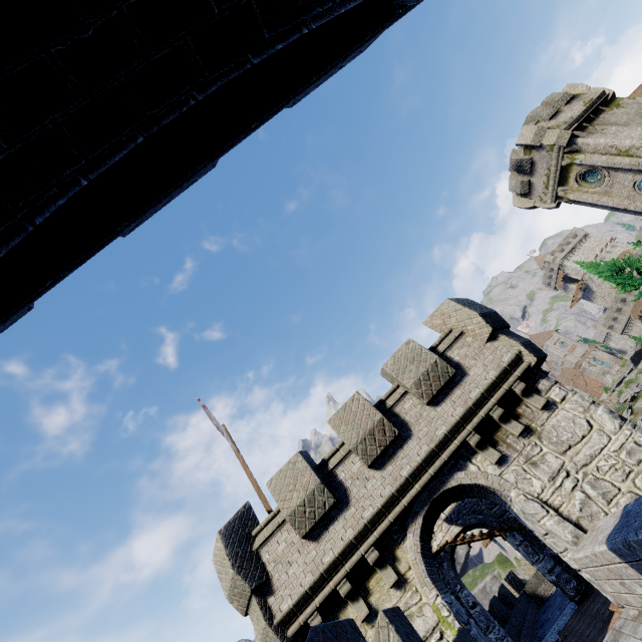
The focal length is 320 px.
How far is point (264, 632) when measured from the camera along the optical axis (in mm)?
7988

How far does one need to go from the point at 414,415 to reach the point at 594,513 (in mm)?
4372

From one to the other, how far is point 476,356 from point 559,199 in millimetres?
28421

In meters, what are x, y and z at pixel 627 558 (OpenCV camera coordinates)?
(4.16, 3.22, 4.36)

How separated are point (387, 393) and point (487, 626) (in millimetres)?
10231

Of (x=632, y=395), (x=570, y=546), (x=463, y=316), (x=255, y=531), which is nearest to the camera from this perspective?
(x=570, y=546)

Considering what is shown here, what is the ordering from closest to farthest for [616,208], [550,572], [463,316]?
1. [463,316]
2. [550,572]
3. [616,208]

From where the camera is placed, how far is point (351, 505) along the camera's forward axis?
8844 mm

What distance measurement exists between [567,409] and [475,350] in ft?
8.83

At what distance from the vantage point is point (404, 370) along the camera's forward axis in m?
10.0

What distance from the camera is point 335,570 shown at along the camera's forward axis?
8180 mm

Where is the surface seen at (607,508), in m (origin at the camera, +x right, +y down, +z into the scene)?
(6.43, 4.20, 7.21)

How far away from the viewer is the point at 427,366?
9.83 meters

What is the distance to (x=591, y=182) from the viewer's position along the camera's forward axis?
26.6m

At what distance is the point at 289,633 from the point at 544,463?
753cm

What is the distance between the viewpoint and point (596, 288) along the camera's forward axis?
233 feet

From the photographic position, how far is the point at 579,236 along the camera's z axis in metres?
74.4

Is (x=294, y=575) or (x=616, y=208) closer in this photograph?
(x=294, y=575)

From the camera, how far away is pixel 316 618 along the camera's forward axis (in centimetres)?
780

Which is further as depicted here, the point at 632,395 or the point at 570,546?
the point at 632,395

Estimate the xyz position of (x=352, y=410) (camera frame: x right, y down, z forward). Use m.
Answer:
(0.98, 2.77, 9.91)

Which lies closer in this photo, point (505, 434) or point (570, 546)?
point (570, 546)

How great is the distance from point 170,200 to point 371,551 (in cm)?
902
